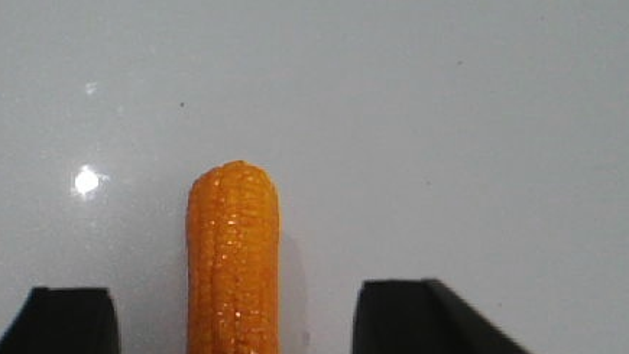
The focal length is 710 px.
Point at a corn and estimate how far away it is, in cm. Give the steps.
Location: (232, 221)
Edges: (188, 319), (276, 319)
Apparent size = 276 - 188 = 88 px
True size ≈ 3.8 cm
Distance = focal length × true size / apparent size = 710 × 3.8 / 88 = 30.7 cm
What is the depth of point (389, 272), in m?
0.350
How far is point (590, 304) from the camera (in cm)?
33.6
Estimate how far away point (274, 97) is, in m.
0.409
